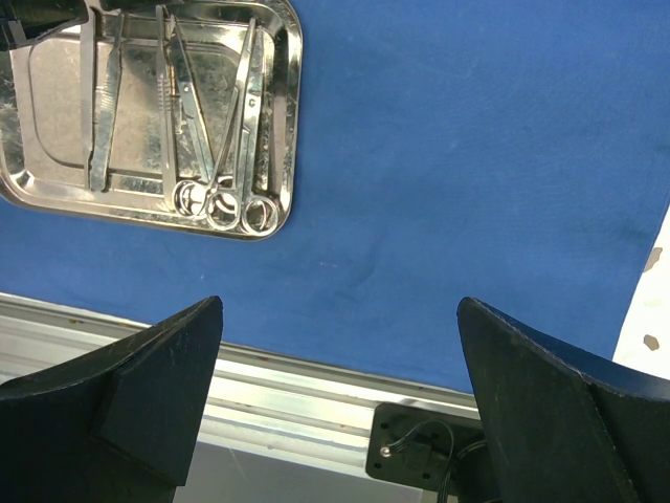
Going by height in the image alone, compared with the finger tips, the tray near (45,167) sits higher.
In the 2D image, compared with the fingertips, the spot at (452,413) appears lower.
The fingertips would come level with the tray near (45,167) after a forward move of 17.7 cm.
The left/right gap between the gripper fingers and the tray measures 23.2 cm left.
